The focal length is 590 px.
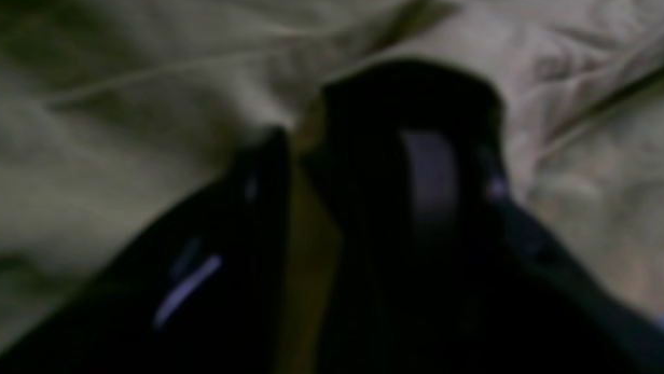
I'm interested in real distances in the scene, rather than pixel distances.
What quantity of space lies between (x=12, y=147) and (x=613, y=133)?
0.150 metres

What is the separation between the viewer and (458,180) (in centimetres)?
9.3

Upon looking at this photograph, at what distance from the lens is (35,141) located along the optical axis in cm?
12.0

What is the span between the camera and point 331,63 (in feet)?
0.446

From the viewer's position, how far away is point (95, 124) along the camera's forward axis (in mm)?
124

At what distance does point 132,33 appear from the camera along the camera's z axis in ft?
0.409

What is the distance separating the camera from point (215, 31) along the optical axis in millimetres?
130

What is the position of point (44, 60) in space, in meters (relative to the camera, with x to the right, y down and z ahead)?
(-0.058, -0.025, 0.123)

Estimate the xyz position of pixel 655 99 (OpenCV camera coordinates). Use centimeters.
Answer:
(9.5, -2.5, 16.8)

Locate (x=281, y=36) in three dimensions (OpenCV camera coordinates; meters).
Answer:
(-0.011, -0.033, 0.134)

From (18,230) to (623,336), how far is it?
0.343 ft

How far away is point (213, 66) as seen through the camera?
0.421 ft

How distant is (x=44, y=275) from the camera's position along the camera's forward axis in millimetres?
114

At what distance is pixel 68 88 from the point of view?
12.3 cm

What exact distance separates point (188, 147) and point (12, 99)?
0.114 feet
